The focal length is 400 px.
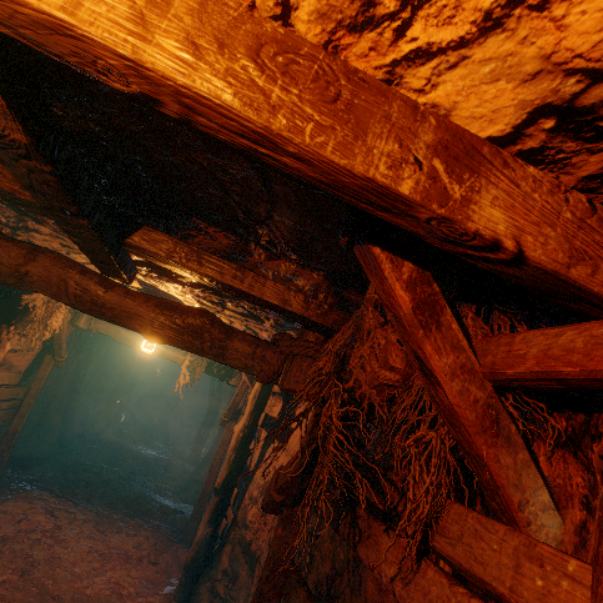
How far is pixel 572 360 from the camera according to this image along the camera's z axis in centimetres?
124

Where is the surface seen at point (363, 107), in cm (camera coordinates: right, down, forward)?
(16, -50, 111)

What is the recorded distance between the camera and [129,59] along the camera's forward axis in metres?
0.98

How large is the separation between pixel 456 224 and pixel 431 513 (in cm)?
124

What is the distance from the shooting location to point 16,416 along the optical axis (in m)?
8.01

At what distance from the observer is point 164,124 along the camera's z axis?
1.81m

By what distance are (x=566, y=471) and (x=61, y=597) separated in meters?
6.64

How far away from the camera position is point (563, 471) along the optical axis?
164 cm

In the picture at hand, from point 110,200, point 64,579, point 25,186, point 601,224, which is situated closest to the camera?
point 601,224

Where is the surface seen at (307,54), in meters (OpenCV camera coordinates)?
(0.01, -0.63, 1.09)

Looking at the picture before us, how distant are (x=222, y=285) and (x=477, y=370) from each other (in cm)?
186

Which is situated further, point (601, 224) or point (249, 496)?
point (249, 496)

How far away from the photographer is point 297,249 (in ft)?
9.55

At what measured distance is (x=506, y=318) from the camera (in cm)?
177

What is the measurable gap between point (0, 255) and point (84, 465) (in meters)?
10.1

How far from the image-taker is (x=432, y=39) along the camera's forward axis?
1.10 m

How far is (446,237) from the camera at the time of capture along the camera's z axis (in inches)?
47.5

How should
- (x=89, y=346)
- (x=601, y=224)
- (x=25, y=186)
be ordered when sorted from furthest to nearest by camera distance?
(x=89, y=346)
(x=25, y=186)
(x=601, y=224)

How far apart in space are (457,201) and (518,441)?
3.45 feet

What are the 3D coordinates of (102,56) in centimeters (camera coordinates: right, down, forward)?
(-48, -58, 101)

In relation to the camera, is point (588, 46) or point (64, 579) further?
point (64, 579)

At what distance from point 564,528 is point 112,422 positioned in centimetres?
2099
